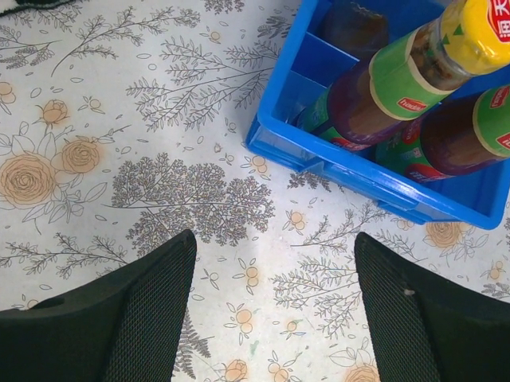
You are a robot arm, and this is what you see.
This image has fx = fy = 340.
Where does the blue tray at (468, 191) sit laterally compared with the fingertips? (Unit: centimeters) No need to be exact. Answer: right by 15 centimeters
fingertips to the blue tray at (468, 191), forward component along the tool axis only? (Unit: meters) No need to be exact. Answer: 0.10 meters
